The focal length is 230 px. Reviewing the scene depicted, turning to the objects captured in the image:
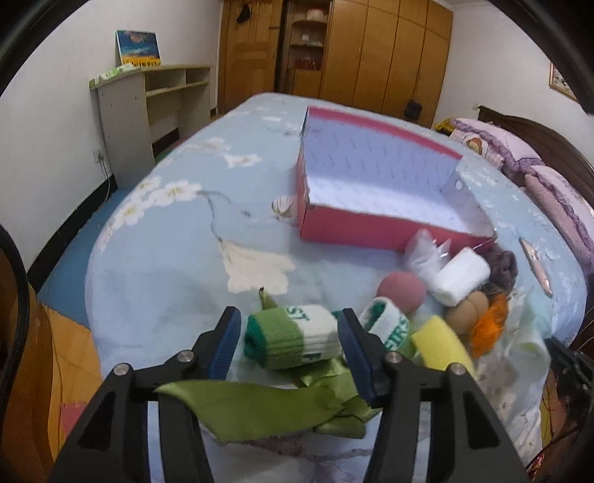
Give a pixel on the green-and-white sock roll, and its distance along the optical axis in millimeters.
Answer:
(293, 336), 116 millimeters

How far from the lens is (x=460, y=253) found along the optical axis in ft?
0.671

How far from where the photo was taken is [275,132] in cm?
46.9

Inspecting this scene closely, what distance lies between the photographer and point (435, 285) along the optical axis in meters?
0.187

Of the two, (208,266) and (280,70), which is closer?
(208,266)

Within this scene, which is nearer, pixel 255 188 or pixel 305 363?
pixel 305 363

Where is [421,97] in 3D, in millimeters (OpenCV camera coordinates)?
(1781, -2076, 2081)

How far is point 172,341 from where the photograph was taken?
0.141m

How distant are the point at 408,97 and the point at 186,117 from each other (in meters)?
2.673

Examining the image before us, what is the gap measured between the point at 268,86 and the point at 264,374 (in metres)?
3.338

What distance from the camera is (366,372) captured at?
69 millimetres

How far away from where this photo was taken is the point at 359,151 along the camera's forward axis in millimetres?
313

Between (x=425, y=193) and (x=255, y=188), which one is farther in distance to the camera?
(x=425, y=193)

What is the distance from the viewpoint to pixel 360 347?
8.1 cm

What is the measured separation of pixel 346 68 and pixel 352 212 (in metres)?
2.918

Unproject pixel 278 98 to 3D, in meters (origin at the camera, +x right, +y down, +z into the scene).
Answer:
(-0.047, -0.819, 0.999)

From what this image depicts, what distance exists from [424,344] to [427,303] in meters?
0.091

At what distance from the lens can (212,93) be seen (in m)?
2.554
